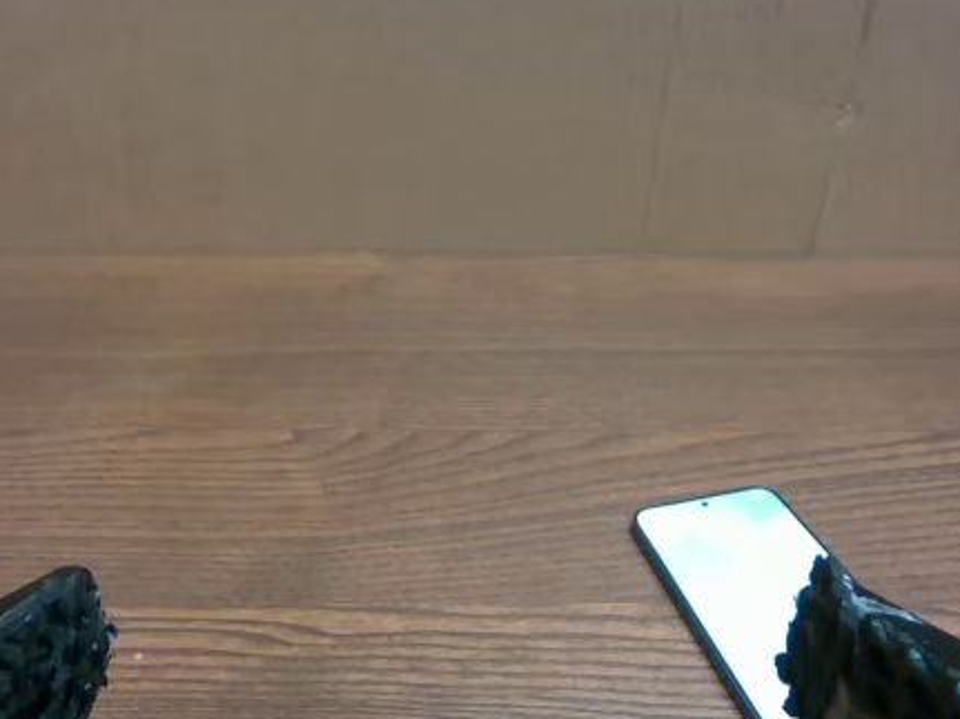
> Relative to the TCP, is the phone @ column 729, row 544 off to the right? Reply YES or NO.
YES
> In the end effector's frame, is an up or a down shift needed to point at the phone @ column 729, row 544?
Shift down.
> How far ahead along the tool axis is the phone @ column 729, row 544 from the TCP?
0.179 meters more.
